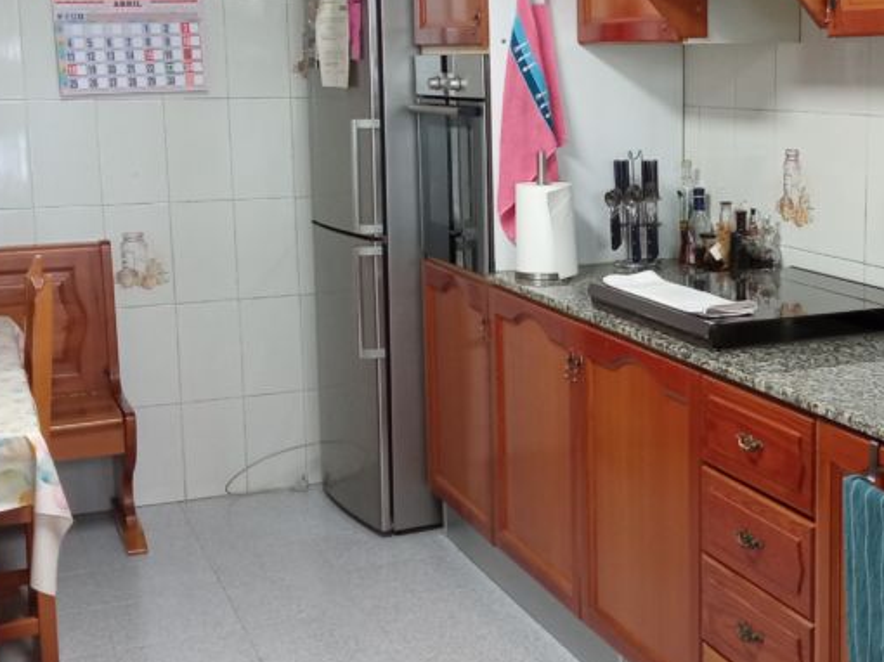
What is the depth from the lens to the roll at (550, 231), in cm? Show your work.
Edge pixels: (542, 183), (547, 279)
Actual span parallel to the image plane: about 24.5 cm
Apparent span = sqrt((547 - 542)^2 + (279 - 183)^2) = 96 px
Focal length: about 1390 px
Distance from the camera = focal length * actual span / apparent span = 1390 * 24.5 / 96 = 354.7 cm
